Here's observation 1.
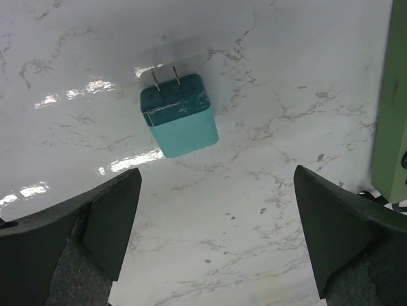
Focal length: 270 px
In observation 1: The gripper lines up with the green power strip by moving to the right.
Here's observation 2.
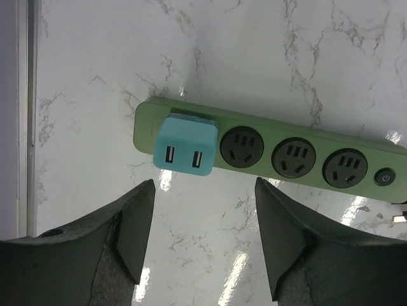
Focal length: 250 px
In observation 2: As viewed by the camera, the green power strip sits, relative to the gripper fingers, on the right.
